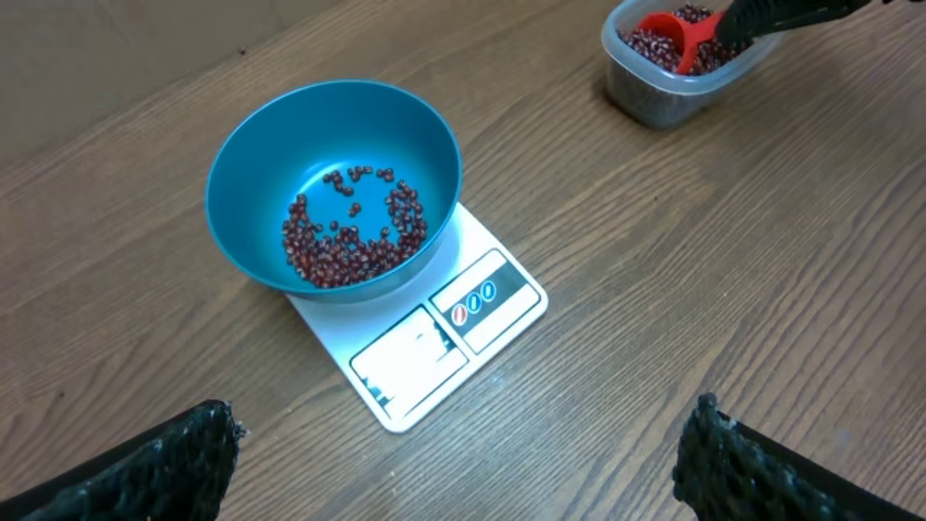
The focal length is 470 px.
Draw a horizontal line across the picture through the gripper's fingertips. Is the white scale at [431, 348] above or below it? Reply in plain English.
In the picture, the white scale at [431, 348] is above the gripper's fingertips.
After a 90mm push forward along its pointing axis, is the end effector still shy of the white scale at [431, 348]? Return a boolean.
true
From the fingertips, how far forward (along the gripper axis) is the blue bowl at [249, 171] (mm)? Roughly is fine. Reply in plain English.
The blue bowl at [249, 171] is 258mm ahead.
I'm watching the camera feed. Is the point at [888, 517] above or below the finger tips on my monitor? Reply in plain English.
The point at [888, 517] appears below the finger tips in the photo.
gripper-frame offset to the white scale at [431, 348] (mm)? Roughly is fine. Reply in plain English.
Move the gripper 23mm to the left, 133mm down and 206mm forward.
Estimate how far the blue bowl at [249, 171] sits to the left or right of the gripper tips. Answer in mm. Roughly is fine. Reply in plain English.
Approximately 154mm to the left.
